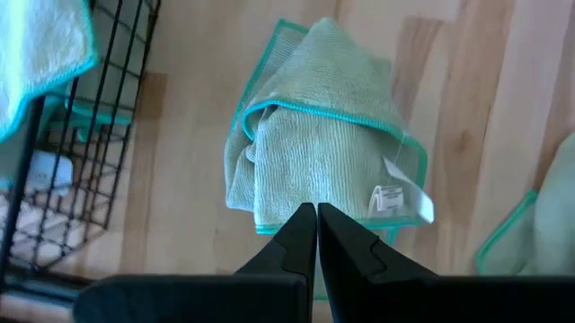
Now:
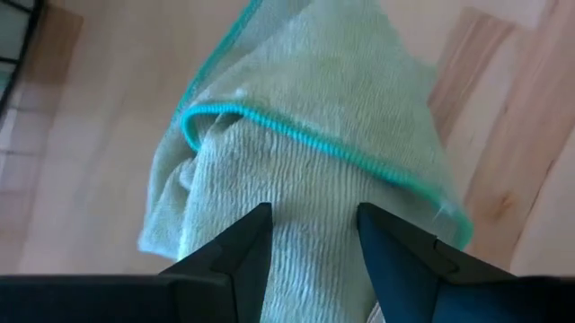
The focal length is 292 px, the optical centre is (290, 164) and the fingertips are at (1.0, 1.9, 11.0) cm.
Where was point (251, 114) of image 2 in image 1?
[281, 103]
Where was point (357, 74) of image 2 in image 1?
[335, 71]
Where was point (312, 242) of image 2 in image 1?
[327, 167]
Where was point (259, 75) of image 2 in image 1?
[281, 83]
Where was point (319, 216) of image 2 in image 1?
[329, 152]
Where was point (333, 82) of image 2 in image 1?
[323, 78]
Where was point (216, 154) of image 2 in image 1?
[267, 131]
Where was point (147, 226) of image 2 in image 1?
[230, 191]
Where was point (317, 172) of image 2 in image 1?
[324, 129]
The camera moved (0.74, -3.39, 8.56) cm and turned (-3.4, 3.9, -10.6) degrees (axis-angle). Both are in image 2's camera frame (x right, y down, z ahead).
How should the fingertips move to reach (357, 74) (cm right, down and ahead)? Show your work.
Same point in image 1: (335, 71)
Lens distortion: small, but the parallax is too slight for a reliable depth
Depth ~ 11.6 cm
Right of the camera = (x - centre x) * depth / focal length = (357 - 290) * 11.6 / 292 = 2.7 cm
Down from the camera = (y - centre y) * depth / focal length = (74 - 164) * 11.6 / 292 = -3.6 cm
From the fingertips = (right, down, depth) - fingertips = (2.7, -3.6, 11.6) - (1.0, 1.9, 11.0) = (1.7, -5.5, 0.6) cm
Would the fingertips close on that exact spot? no
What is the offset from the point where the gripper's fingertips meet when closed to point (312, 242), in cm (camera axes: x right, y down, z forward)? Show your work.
Same point in image 1: (327, 167)
Lens distortion: small
Corrected for the turn = (327, 167) rotated by (3.4, -3.9, 10.6) degrees = (307, 155)
Disparity in y = 155 - 242 = -87 px
Pixels from centre = 155 - 164 = -9 px
Depth = (focal length * move down - pixels from centre * move ahead) / disparity = (292 * (-3.39) - (-9) * 8.56) / (-87) = (-989.88 - (-77.04)) / (-87) = -912.84 / (-87) = 10.5 cm
Right of the camera = (x - centre x) * depth / focal length = (312 - 290) * 10.5 / 292 = 0.8 cm
Down from the camera = (y - centre y) * depth / focal length = (242 - 164) * 10.5 / 292 = 2.8 cm
From the fingertips = (right, down, depth) - fingertips = (0.8, 2.8, 10.5) - (1.0, 1.9, 11.0) = (-0.2, 0.9, -0.5) cm
Would the fingertips close on that exact spot? yes
